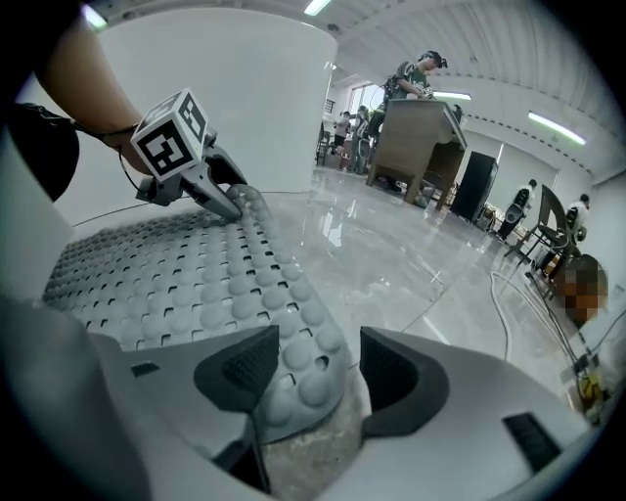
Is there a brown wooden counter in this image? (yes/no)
yes
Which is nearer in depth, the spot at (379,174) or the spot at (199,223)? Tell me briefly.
Pretty sure it's the spot at (199,223).
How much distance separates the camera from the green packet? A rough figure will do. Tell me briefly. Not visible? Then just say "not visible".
not visible
